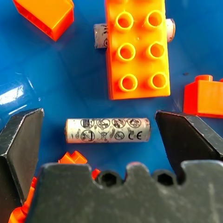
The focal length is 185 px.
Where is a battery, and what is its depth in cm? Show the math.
Pixel: (108, 130)
Edge pixels: (65, 131), (150, 129)
Size in the image = √((150 - 65)² + (131 - 129)²) = 85 px
Physical size ≈ 4.5 cm
Depth = focal length · physical size / size in the image = 185 · 4.5 / 85 = 9.8 cm
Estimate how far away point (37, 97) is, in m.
0.111
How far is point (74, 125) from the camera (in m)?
0.098
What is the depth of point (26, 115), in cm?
8.3
